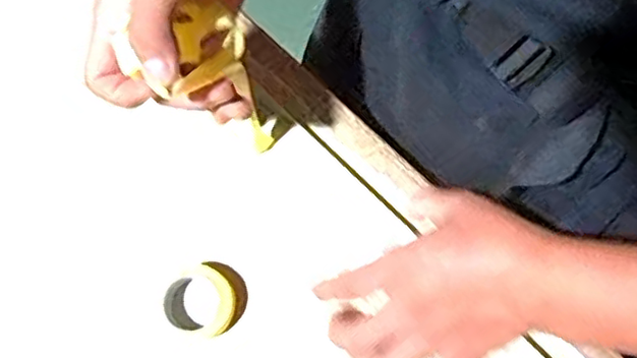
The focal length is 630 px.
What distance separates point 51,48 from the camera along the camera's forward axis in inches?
22.69

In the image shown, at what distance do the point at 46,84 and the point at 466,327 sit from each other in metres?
0.43

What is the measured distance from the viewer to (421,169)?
1.604 feet

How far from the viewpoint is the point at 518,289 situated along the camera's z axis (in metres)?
0.36

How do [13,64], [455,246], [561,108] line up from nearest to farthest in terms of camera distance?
[561,108] < [455,246] < [13,64]

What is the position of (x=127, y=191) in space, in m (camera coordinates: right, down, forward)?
(-0.179, 0.012, 0.610)

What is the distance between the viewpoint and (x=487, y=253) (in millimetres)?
372

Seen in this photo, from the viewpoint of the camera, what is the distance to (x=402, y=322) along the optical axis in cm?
39.0

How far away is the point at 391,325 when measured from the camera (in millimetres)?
393

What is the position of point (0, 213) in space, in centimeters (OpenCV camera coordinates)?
(-28.1, 3.0, 58.0)

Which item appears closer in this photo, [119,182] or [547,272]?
[547,272]

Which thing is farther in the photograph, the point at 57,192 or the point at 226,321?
the point at 57,192

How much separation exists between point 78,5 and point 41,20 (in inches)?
1.34

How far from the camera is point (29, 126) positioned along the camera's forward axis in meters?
0.58

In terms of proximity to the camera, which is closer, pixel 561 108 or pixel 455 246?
pixel 561 108

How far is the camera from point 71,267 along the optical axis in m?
0.59

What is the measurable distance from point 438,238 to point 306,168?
24.1 centimetres

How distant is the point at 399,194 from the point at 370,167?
0.105 ft

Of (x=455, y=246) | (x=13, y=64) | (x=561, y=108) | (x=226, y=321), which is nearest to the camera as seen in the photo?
(x=561, y=108)

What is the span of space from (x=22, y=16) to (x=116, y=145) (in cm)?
13.5

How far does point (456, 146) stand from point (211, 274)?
199mm

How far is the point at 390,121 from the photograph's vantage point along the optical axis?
491mm

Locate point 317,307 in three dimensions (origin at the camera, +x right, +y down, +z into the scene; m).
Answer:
(0.000, 0.128, 0.628)
